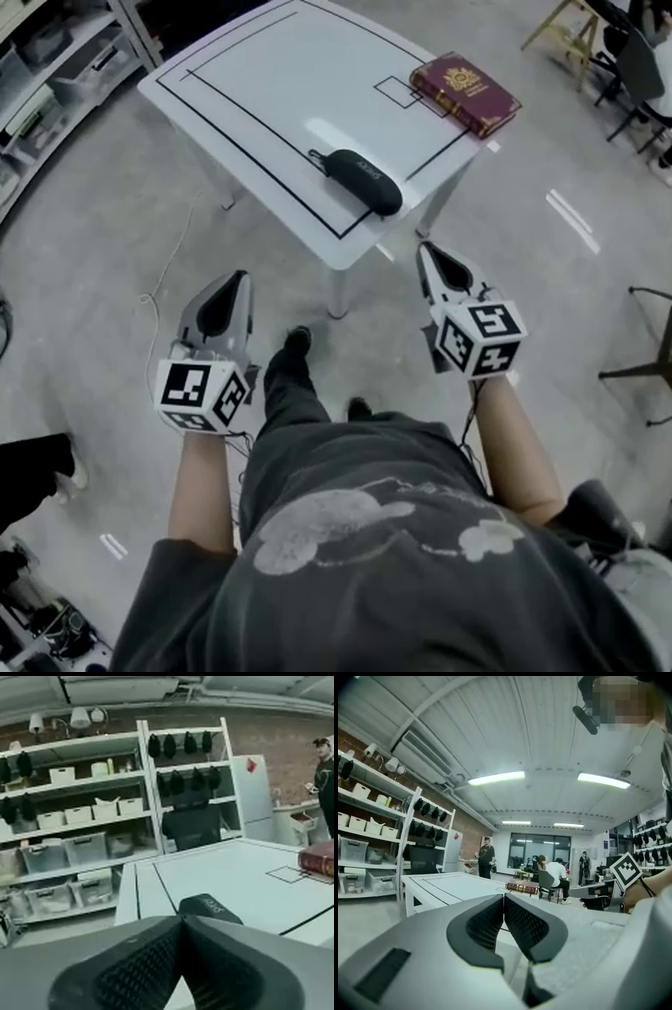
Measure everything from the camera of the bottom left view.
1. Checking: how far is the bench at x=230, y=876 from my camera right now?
545 millimetres
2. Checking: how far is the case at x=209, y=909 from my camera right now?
276 millimetres
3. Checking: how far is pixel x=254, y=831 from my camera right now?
2450 millimetres
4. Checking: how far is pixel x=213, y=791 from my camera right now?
2532 millimetres
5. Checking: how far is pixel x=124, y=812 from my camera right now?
2143 millimetres
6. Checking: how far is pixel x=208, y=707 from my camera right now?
2816 millimetres
